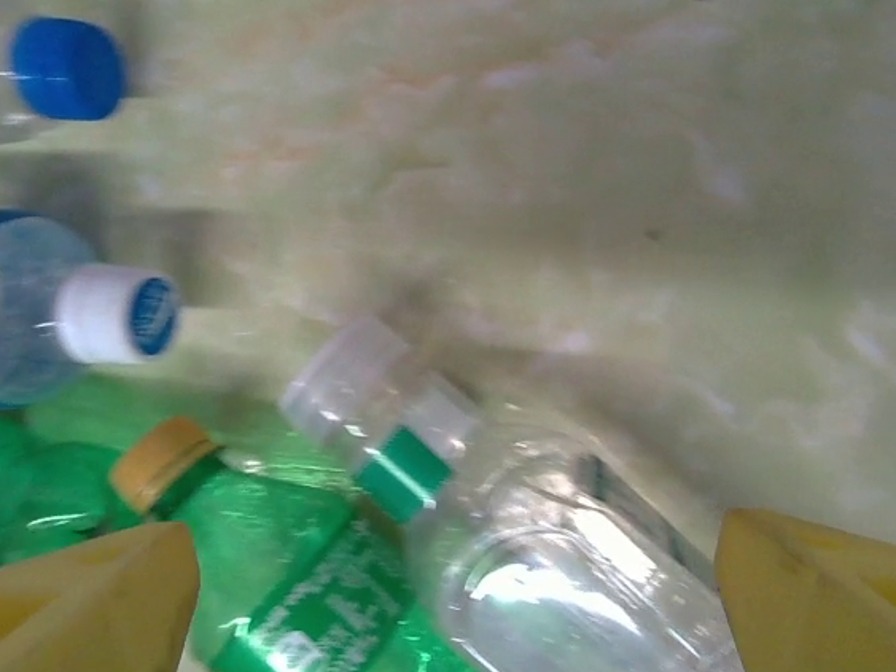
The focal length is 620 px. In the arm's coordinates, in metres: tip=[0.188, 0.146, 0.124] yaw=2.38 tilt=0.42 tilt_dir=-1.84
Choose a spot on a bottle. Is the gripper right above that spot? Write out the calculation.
Bottle: pixel (27, 311)
Where the gripper would land: (523, 391)
Error right in the image ~ -0.145 m
Error up in the image ~ 0.032 m
Image right, in the arm's axes = (cos(yaw), sin(yaw)) = (cos(2.38), sin(2.38)) = (-0.724, 0.690)
Image up, in the arm's axes = (-sin(yaw), cos(yaw)) = (-0.690, -0.724)
Move = error right * image right + error up * image up = -0.145 * (-0.724, 0.690) + 0.032 * (-0.690, -0.724) = (0.083, -0.123) m
Goal = tip + move = (0.188, 0.146) + (0.083, -0.123) = (0.271, 0.023) m
Length of the move = sqrt(0.083**2 + (-0.123)**2) = 0.148 m
Lined up (within 0.02 m)? 0.148 >= 0.02, so no
